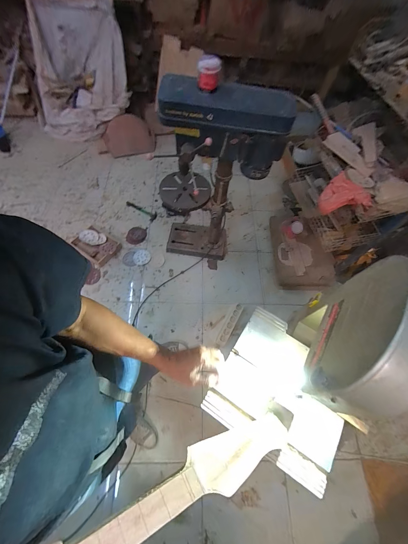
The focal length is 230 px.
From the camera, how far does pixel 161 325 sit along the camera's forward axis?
1.356 meters

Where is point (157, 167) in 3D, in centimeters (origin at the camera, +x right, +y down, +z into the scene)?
(-39.6, -87.8, 190.8)

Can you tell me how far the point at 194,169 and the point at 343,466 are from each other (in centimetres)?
162.9

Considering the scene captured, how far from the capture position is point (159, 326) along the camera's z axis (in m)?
1.354

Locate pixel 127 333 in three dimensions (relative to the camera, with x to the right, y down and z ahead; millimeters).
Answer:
(-151, 122, 448)

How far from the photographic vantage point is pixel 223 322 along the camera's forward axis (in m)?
1.364

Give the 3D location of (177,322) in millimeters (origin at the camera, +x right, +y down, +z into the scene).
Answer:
(-162, 303, 1362)

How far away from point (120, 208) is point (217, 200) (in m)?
0.891

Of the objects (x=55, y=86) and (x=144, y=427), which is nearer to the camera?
(x=144, y=427)

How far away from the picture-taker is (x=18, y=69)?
5.757 ft

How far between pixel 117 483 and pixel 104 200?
1683 mm

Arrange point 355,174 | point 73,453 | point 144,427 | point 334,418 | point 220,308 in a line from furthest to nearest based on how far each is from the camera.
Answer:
1. point 220,308
2. point 144,427
3. point 355,174
4. point 334,418
5. point 73,453

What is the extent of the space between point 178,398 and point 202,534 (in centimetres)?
52.0

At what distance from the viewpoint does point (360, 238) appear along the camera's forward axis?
3.745 feet

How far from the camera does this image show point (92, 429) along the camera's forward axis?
14.30 inches

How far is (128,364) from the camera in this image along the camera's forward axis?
1.975ft

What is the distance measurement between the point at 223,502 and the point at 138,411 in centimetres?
55.5

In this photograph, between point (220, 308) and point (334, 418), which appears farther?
point (220, 308)

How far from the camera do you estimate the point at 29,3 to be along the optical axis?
5.115 feet

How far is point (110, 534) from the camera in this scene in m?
0.423

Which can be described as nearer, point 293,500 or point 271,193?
point 293,500

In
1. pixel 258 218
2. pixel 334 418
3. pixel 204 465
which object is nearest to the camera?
pixel 204 465

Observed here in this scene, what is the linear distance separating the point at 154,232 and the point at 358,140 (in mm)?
1262
